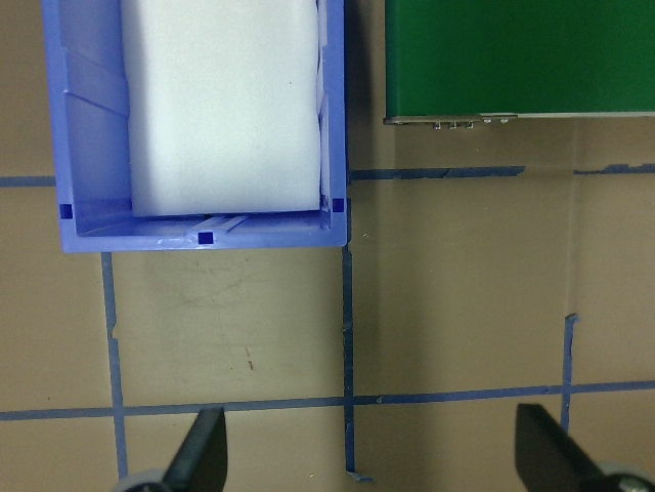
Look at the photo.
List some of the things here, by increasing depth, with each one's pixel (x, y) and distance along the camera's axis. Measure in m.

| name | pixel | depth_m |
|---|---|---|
| blue plastic bin | [89, 98] | 0.352 |
| white foam sheet | [223, 118] | 0.430 |

